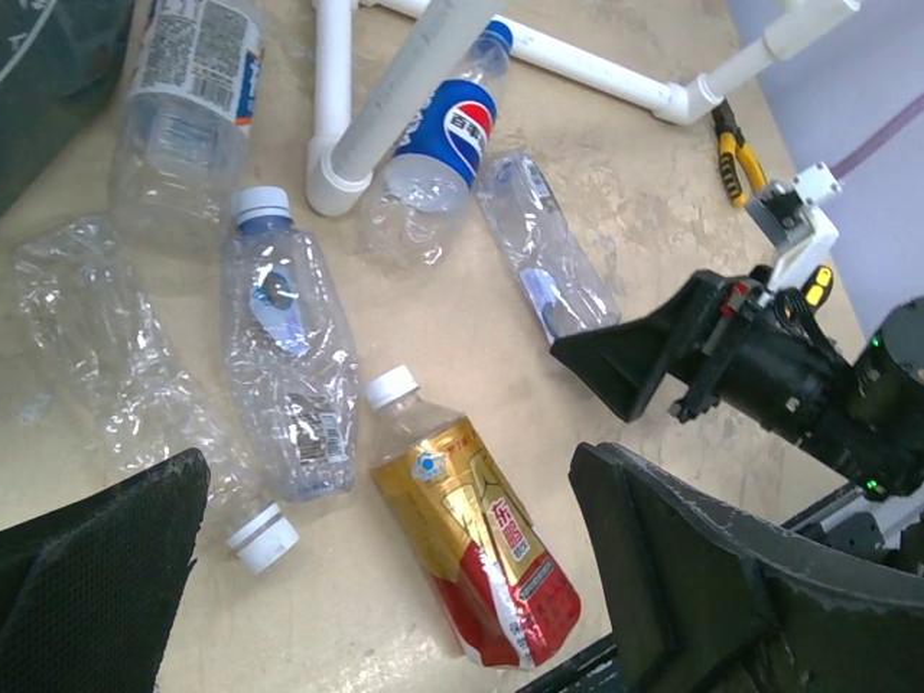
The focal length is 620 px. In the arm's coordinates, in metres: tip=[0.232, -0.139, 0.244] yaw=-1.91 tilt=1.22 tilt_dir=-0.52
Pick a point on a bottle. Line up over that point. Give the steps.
Bottle: at (289, 345)
Spot straight below the gripper: (247, 515)
Offset right in the image ≈ 0.015 m
Offset up in the image ≈ 0.095 m
Image right, in the arm's axes = (cos(yaw), sin(yaw)) = (cos(-1.91), sin(-1.91)) = (-0.333, -0.943)
Image up, in the arm's axes = (-sin(yaw), cos(yaw)) = (0.943, -0.333)
Move = offset right · image right + offset up · image up = 0.015 · (-0.333, -0.943) + 0.095 · (0.943, -0.333) = (0.085, -0.046) m
New position = tip + move = (0.232, -0.139) + (0.085, -0.046) = (0.317, -0.185) m
Distance to move = √(0.085² + (-0.046)²) = 0.097 m
Lined up before the move (within 0.02 m)? 0.097 ≥ 0.02, so no
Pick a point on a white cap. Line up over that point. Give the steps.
White cap: at (394, 383)
Spot straight below the gripper: (247, 515)
Offset right in the image ≈ 0.075 m
Offset up in the image ≈ 0.076 m
Image right, in the arm's axes = (cos(yaw), sin(yaw)) = (cos(-1.91), sin(-1.91)) = (-0.333, -0.943)
Image up, in the arm's axes = (-sin(yaw), cos(yaw)) = (0.943, -0.333)
Move = offset right · image right + offset up · image up = 0.075 · (-0.333, -0.943) + 0.076 · (0.943, -0.333) = (0.047, -0.096) m
New position = tip + move = (0.232, -0.139) + (0.047, -0.096) = (0.279, -0.235) m
Distance to move = √(0.047² + (-0.096)²) = 0.107 m
Lined up before the move (within 0.02 m)? 0.107 ≥ 0.02, so no
